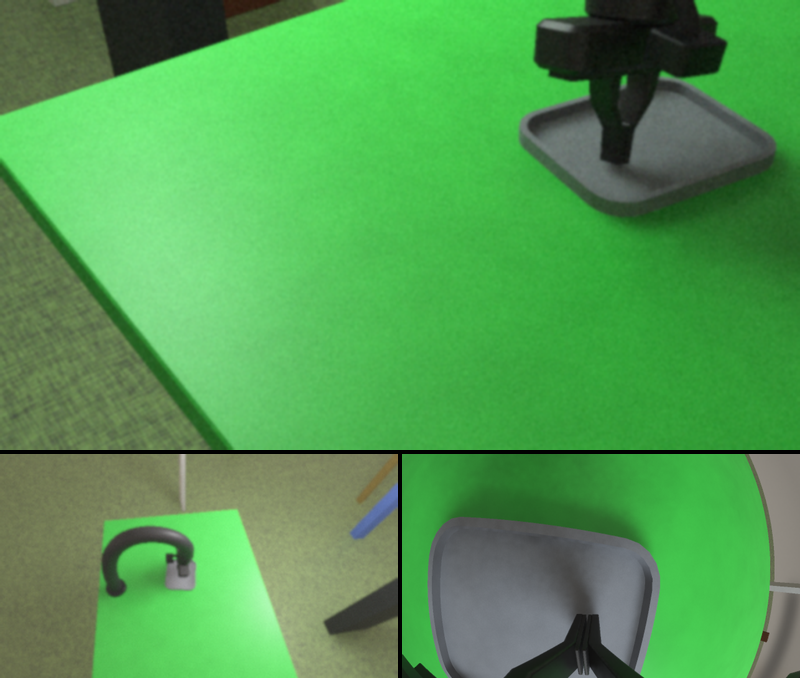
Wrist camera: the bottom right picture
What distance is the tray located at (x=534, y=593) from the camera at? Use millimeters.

About 87 millimeters.

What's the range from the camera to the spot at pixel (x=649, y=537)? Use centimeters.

Looks like 10.6 centimeters.

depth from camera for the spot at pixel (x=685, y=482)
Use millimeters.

It's about 116 millimeters away.

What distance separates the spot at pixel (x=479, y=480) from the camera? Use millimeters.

78 millimeters.

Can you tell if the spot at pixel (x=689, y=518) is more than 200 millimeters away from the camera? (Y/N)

N.

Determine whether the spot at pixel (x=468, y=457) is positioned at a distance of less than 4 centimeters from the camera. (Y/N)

N.

